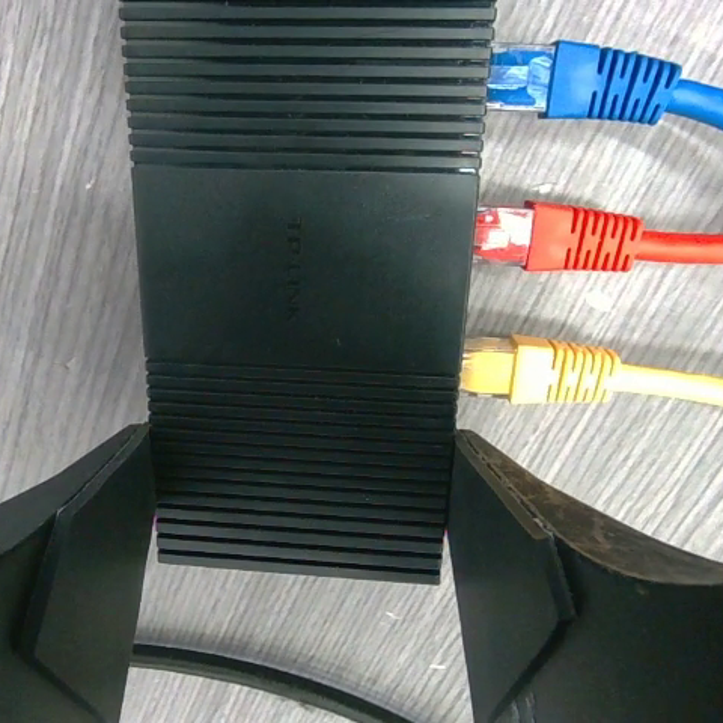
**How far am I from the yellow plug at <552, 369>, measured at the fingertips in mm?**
around 58 millimeters

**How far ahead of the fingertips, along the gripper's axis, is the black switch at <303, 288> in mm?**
around 7 millimeters

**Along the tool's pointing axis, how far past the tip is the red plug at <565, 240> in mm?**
around 18 millimeters

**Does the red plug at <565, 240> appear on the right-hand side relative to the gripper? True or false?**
true

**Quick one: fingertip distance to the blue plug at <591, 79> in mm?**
around 94 millimeters

